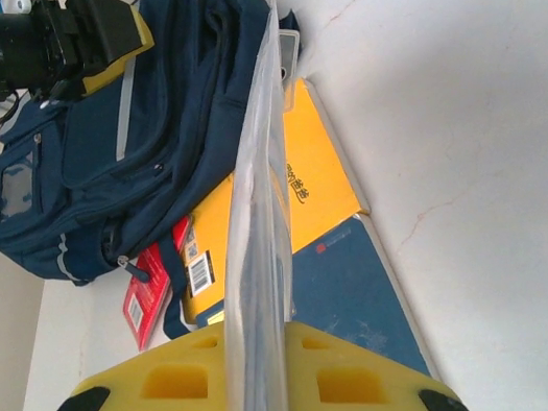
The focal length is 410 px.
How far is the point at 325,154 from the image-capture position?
12.59 inches

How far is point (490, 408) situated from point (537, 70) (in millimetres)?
189

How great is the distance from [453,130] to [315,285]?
139 mm

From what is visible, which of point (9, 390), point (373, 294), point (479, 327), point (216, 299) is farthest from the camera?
point (9, 390)

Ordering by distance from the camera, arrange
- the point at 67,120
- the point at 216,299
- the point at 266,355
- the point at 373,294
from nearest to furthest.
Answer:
the point at 266,355, the point at 373,294, the point at 216,299, the point at 67,120

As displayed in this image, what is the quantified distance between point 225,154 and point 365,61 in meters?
0.145

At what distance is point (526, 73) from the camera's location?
0.244 meters

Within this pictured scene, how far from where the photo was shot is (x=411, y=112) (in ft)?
0.955

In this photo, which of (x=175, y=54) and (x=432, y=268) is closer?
(x=432, y=268)

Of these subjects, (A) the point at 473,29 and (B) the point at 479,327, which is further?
(A) the point at 473,29

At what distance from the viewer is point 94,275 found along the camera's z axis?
467 millimetres

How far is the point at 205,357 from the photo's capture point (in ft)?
0.243

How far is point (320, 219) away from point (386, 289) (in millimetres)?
73

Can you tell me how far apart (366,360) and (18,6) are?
1.201 feet

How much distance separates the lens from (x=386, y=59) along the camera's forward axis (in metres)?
0.318

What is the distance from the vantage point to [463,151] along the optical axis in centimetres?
25.8

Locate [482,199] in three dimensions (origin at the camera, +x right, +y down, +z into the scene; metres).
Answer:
(0.122, -0.003, 0.244)

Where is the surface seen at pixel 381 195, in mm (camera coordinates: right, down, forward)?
(75, -7, 291)

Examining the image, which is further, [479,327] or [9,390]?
[9,390]

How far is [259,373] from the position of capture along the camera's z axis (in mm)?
62

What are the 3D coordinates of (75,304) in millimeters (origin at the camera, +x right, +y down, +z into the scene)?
(-299, 149, 606)

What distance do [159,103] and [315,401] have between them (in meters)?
0.360

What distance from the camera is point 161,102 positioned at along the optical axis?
1.238 ft
